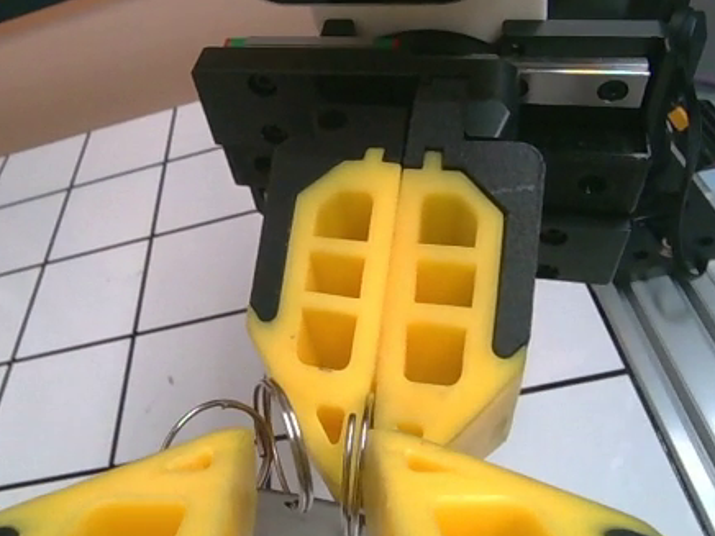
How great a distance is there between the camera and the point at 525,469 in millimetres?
334

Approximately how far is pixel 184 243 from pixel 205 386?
0.458ft

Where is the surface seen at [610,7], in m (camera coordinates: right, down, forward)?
(0.127, -0.131, 0.329)

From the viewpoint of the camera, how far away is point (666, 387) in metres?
0.347

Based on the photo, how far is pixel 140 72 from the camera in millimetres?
697

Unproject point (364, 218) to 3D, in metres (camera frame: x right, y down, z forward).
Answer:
(0.001, -0.010, 0.128)

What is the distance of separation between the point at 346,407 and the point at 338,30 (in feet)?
0.277

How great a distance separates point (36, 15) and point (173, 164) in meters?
0.251

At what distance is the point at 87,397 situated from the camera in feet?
1.397

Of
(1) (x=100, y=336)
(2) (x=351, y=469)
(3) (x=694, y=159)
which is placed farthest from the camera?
(1) (x=100, y=336)

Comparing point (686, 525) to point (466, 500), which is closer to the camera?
point (466, 500)

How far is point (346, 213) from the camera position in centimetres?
12.8

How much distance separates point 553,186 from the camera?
0.155 meters

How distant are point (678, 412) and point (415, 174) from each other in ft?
0.897

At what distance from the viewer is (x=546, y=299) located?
39.7cm

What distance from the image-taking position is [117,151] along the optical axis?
0.620 metres

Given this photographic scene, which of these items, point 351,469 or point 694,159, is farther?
point 694,159

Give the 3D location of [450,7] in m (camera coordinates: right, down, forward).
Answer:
(0.020, -0.056, 0.138)

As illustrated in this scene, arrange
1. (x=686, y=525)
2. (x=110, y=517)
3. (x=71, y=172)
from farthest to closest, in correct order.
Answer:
(x=71, y=172)
(x=686, y=525)
(x=110, y=517)

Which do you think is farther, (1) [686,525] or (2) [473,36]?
(1) [686,525]

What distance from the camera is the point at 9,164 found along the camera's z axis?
65.4cm

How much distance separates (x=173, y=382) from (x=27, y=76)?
47.1 centimetres

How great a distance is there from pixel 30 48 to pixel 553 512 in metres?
0.754
